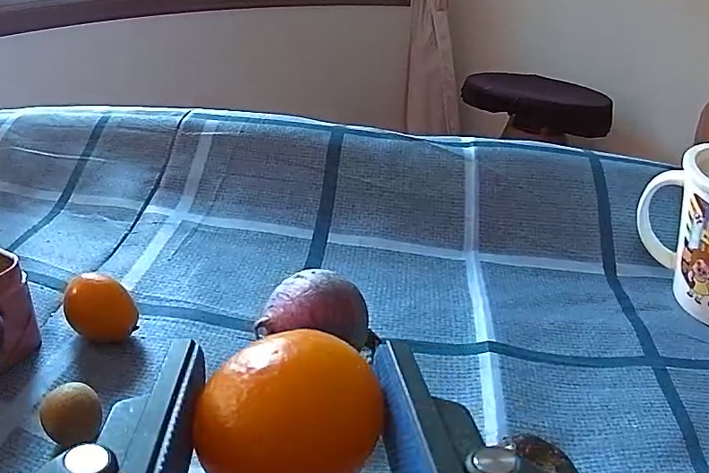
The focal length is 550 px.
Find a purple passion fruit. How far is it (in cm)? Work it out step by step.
Position in the image: (315, 304)
Edges: (268, 299), (368, 314)
Apparent span = √((368 - 268)² + (314 - 299)²) = 101 px
True span ≈ 4.6 cm
Depth = focal length × true span / apparent span = 550 × 4.6 / 101 = 25.0 cm
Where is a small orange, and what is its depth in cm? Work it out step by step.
Position in the image: (98, 306)
Edges: (100, 273), (100, 343)
Apparent span = 343 - 273 = 70 px
True span ≈ 3.7 cm
Depth = focal length × true span / apparent span = 550 × 3.7 / 70 = 29.1 cm
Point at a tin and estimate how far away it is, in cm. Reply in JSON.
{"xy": [16, 321], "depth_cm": 25.3}
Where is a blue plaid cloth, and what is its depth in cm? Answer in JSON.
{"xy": [547, 400], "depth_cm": 23.3}
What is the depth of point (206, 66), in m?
1.61
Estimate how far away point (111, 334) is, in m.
0.27
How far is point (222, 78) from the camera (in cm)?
167.1
